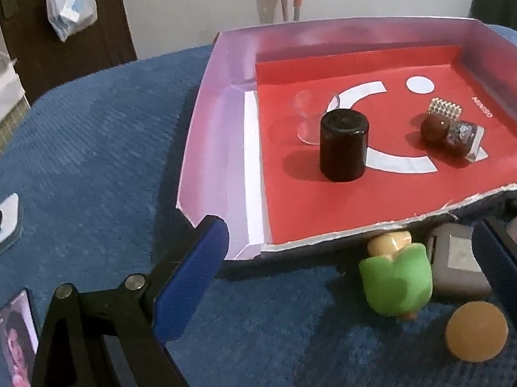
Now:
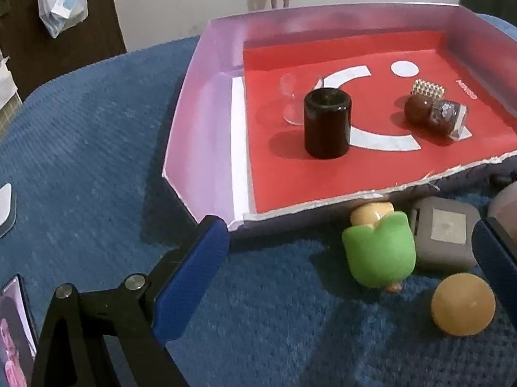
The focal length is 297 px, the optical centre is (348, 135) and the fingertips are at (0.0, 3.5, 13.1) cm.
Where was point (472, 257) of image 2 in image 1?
[485, 281]
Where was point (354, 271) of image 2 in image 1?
[371, 300]
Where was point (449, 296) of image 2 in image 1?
[463, 322]
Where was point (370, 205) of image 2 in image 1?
[388, 235]
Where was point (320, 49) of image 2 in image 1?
[334, 63]
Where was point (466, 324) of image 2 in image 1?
[478, 350]
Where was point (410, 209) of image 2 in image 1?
[427, 236]
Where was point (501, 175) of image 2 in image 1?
out of view
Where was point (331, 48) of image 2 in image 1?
[345, 63]
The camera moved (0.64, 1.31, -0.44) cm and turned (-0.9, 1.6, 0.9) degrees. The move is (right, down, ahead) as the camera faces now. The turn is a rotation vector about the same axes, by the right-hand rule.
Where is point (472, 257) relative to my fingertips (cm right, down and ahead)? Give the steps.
Same point in image 1: (485, 281)
Lens distortion: too large to triangulate
Estimated depth ≈ 15.4 cm
Right of the camera ≈ 7.3 cm
Down from the camera ≈ 7.2 cm
Offset = (right, down, depth) - fingertips = (7.3, 7.2, 15.4) - (0.0, 3.5, 13.1) = (7.3, 3.7, 2.3) cm
If I closed now, would that point be between the fingertips? no
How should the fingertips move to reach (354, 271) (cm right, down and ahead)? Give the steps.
Same point in image 1: (371, 300)
Lens distortion: too large to triangulate
Estimated depth ≈ 14.5 cm
Right of the camera ≈ 0.3 cm
Down from the camera ≈ 7.2 cm
Offset = (right, down, depth) - fingertips = (0.3, 7.2, 14.5) - (0.0, 3.5, 13.1) = (0.3, 3.7, 1.4) cm
If I closed now, would that point be between the fingertips? no
